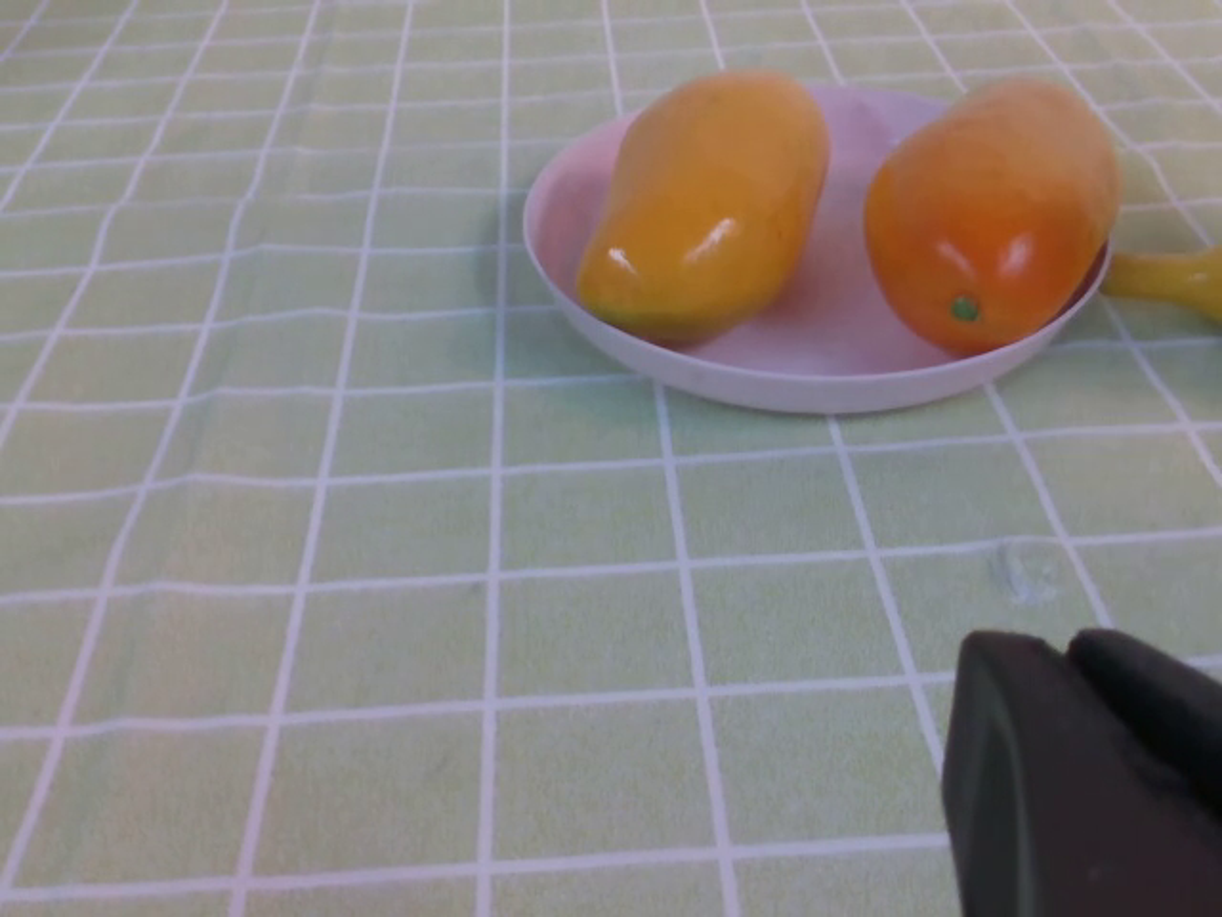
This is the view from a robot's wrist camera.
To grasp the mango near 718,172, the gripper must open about 62mm.
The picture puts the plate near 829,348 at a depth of 357mm.
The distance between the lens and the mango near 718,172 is 335mm.
